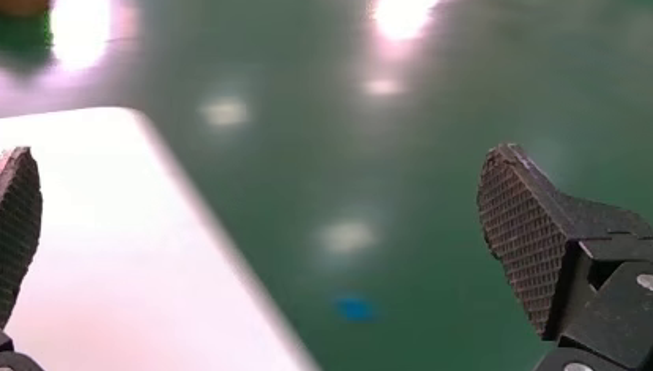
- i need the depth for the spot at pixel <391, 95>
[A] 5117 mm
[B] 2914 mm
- B
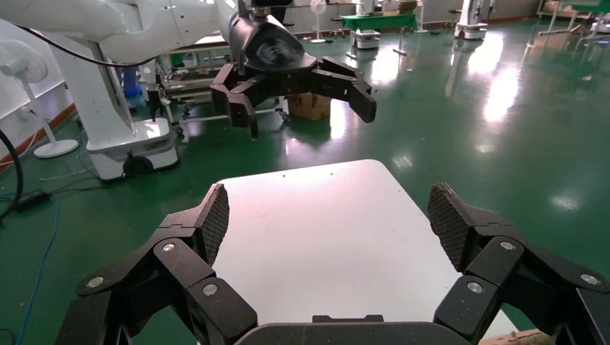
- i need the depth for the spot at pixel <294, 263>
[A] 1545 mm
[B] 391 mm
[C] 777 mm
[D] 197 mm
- C
